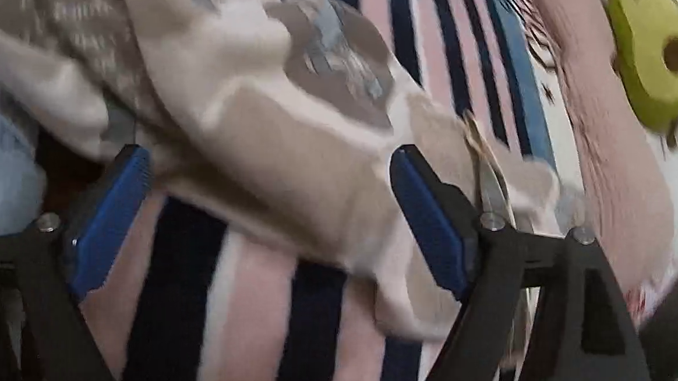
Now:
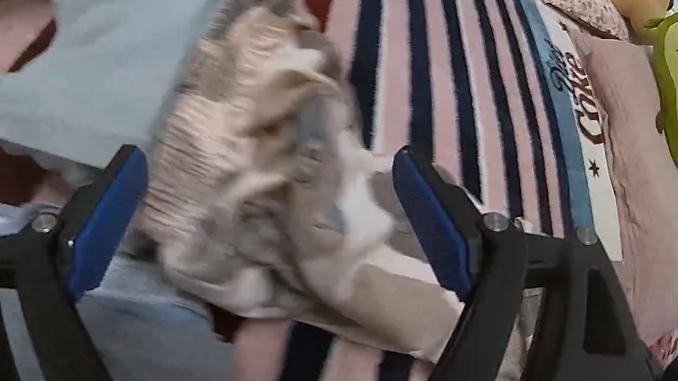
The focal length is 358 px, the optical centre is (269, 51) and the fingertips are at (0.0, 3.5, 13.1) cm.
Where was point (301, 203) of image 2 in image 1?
out of view
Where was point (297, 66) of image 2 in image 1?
out of view
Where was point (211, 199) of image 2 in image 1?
out of view
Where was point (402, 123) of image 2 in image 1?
out of view
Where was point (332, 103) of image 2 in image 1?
out of view
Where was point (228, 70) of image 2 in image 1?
out of view
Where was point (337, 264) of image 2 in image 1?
[195, 53]
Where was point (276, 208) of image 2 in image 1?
out of view
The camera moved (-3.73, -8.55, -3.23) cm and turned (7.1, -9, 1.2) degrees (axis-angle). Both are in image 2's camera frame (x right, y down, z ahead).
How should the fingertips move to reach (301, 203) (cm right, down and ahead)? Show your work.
In image 1: out of view, so can't triangulate
Depth by eye: about 14.6 cm
Right of the camera: about 1.4 cm
Down from the camera: about 6.6 cm
Offset = (right, down, depth) - fingertips = (1.4, 6.6, 14.6) - (0.0, 3.5, 13.1) = (1.4, 3.1, 1.5) cm
Is that point where the fingertips would close? no
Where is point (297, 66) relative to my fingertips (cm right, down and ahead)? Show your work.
In image 1: out of view, so can't triangulate
Depth by eye: about 16.8 cm
Right of the camera = (x - centre x) * depth / focal length = (297 - 269) * 16.8 / 358 = 1.3 cm
Down from the camera = (y - centre y) * depth / focal length = (66 - 51) * 16.8 / 358 = 0.7 cm
Offset = (right, down, depth) - fingertips = (1.3, 0.7, 16.8) - (0.0, 3.5, 13.1) = (1.3, -2.8, 3.7) cm
Is that point where the fingertips would close? no
